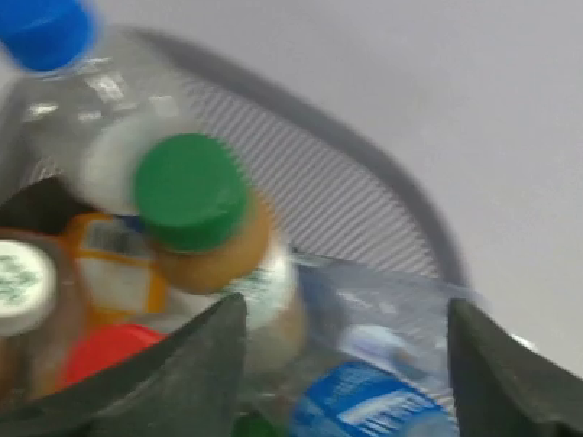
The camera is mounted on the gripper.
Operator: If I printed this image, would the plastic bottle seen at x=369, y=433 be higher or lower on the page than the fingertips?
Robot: lower
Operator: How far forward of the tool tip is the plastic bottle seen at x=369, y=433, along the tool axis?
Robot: 1.8 centimeters
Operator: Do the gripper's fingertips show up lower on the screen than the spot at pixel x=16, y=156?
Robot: yes
